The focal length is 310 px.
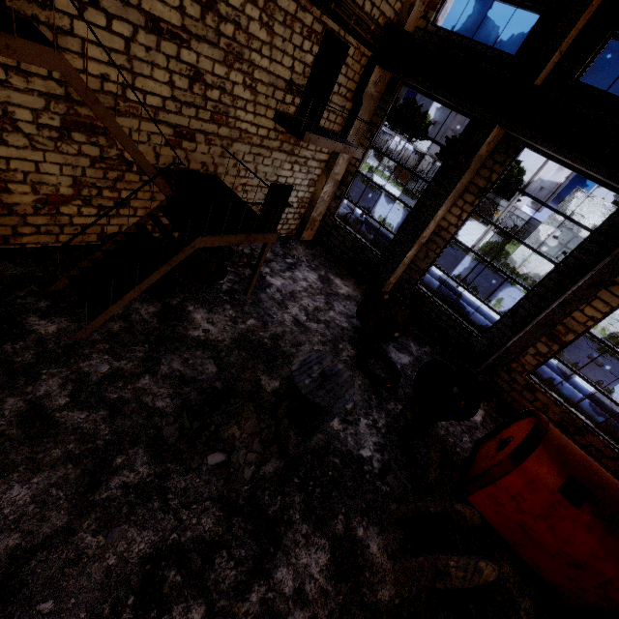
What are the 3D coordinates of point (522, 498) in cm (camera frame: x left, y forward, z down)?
(-420, 610, 373)

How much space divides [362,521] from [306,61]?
36.4 feet

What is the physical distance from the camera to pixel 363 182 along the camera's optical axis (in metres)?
30.0

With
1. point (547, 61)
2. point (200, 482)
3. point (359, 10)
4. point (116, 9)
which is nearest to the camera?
point (200, 482)

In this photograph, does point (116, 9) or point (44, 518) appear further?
point (116, 9)

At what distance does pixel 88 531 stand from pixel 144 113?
7757 millimetres

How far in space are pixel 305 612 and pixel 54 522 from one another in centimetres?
358

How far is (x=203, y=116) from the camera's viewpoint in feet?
25.2

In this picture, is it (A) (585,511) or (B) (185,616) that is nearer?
(B) (185,616)

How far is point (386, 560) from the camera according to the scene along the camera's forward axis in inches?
209

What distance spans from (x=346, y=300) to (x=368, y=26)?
8200 millimetres

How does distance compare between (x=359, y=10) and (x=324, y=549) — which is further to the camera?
(x=359, y=10)

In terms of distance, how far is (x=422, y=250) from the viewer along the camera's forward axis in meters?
11.0

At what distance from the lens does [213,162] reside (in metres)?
8.70

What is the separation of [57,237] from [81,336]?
3.05 m

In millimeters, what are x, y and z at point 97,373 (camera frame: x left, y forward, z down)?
(3850, 5613, 1167)

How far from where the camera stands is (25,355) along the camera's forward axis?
17.5 feet

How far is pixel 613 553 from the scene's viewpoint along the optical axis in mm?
5422

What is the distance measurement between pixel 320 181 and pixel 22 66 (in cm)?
876

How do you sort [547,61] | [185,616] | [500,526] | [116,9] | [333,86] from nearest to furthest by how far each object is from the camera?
1. [185,616]
2. [116,9]
3. [500,526]
4. [547,61]
5. [333,86]

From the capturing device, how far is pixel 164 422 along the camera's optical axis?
5461 mm

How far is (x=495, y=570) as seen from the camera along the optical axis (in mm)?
4617

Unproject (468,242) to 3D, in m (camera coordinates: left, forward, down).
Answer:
(-15.79, 30.72, -6.67)
